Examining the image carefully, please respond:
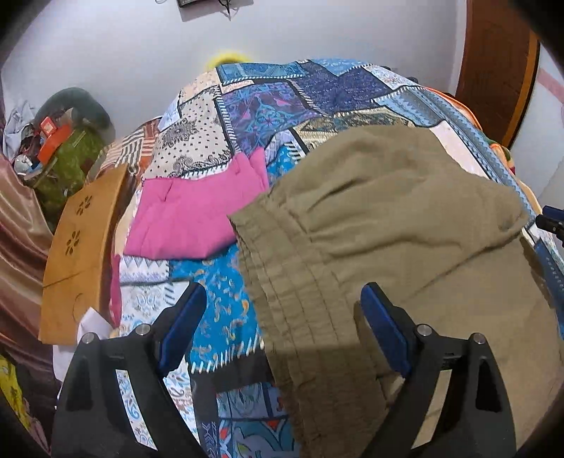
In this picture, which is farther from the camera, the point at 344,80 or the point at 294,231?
the point at 344,80

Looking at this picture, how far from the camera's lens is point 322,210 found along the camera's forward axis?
0.19m

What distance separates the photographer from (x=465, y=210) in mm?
156

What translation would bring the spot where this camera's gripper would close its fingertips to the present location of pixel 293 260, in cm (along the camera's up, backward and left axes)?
(0.8, -4.1, -0.9)

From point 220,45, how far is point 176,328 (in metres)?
1.44

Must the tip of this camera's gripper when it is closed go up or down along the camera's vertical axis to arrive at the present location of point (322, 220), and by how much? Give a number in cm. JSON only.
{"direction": "up", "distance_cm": 4.0}

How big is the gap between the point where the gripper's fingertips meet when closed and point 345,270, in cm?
5.0

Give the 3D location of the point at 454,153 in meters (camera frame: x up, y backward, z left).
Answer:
(0.135, -0.287, -0.315)

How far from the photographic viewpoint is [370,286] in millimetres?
99

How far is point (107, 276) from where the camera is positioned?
12.93 inches

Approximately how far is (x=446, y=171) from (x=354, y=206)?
0.495ft

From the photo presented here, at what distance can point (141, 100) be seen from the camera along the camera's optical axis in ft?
3.27

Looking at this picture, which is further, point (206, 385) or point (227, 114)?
point (227, 114)

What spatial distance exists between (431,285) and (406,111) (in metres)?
0.41

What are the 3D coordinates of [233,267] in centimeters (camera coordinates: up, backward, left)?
(-4.9, -25.7, 6.1)

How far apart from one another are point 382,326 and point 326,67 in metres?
0.67

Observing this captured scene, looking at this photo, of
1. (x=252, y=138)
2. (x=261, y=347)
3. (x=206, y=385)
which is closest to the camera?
(x=261, y=347)

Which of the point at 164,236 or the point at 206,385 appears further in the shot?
the point at 164,236

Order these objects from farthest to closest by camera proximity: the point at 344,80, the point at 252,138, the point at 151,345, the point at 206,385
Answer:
the point at 344,80, the point at 252,138, the point at 206,385, the point at 151,345

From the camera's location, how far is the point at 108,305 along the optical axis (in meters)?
0.30

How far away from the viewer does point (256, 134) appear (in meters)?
0.38

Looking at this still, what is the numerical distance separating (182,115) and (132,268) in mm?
419

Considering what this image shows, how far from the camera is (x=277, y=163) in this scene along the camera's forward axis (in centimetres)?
29.9

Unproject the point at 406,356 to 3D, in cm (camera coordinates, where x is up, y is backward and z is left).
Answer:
(-4.6, -5.7, -4.3)

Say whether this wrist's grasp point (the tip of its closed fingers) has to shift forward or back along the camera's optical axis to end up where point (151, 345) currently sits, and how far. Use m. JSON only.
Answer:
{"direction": "back", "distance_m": 0.072}

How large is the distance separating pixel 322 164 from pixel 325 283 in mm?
138

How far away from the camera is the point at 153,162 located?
1.355ft
